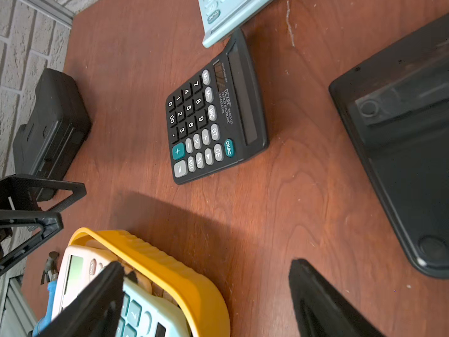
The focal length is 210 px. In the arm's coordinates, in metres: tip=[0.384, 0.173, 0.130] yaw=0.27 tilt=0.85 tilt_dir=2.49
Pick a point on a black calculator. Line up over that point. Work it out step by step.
Black calculator: at (215, 120)
Going straight down, the gripper lands at: (286, 233)
Gap right in the image ≈ -0.062 m
Gap up in the image ≈ 0.105 m
Image right, in the arm's axes = (cos(yaw), sin(yaw)) = (cos(0.27), sin(0.27)) = (0.964, 0.267)
Image up, in the arm's axes = (-sin(yaw), cos(yaw)) = (-0.267, 0.964)
Move = gap right × image right + gap up × image up = -0.062 × (0.964, 0.267) + 0.105 × (-0.267, 0.964) = (-0.088, 0.085) m
New position = tip + move = (0.384, 0.173) + (-0.088, 0.085) = (0.296, 0.258) m
Length of the move = √((-0.088)² + 0.085²) = 0.122 m
Already lined up (within 0.02 m)? 0.122 ≥ 0.02, so no
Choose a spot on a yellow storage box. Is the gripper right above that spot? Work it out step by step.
Yellow storage box: at (178, 268)
Going straight down, the gripper lands at: (286, 233)
Gap right in the image ≈ -0.110 m
Gap up in the image ≈ -0.042 m
Image right, in the arm's axes = (cos(yaw), sin(yaw)) = (cos(0.27), sin(0.27)) = (0.964, 0.267)
Image up, in the arm's axes = (-sin(yaw), cos(yaw)) = (-0.267, 0.964)
Move = gap right × image right + gap up × image up = -0.110 × (0.964, 0.267) + (-0.042) × (-0.267, 0.964) = (-0.095, -0.070) m
New position = tip + move = (0.384, 0.173) + (-0.095, -0.070) = (0.289, 0.103) m
Length of the move = √((-0.095)² + (-0.070)²) = 0.118 m
Lined up (within 0.02 m)? 0.118 ≥ 0.02, so no
